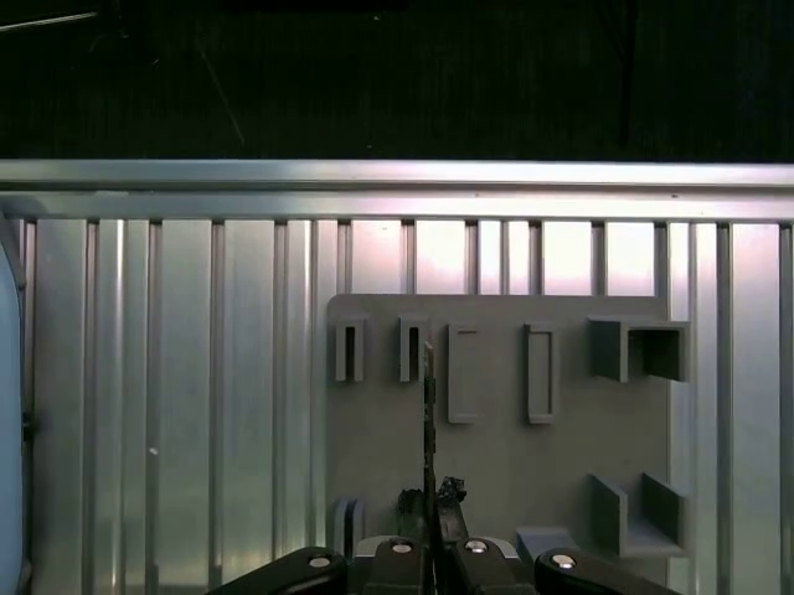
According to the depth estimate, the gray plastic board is 30 cm from the camera.
